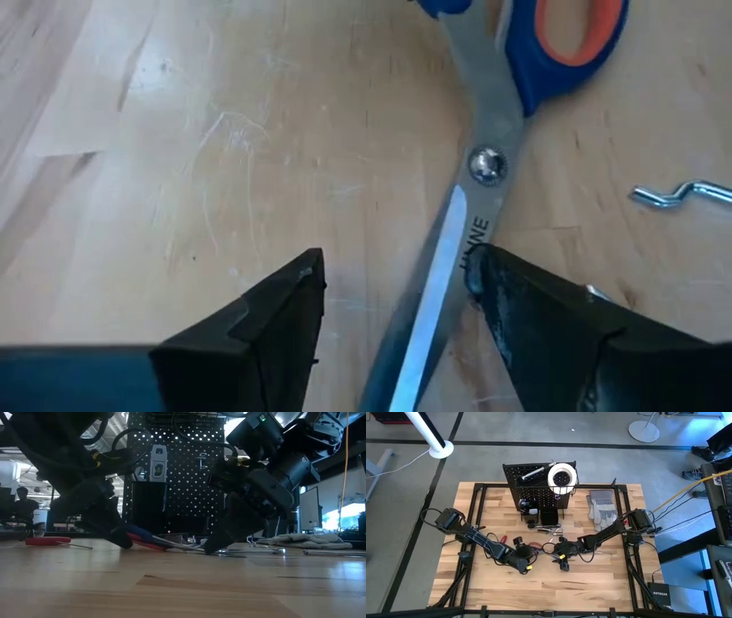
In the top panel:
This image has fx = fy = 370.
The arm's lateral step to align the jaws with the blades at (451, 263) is 1.3 cm right.
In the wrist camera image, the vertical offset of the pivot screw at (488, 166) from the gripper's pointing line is 3.0 cm up.
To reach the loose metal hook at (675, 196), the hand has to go right.
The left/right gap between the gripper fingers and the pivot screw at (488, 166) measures 2.3 cm right.
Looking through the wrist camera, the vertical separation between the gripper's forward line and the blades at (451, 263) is 0.6 cm up.
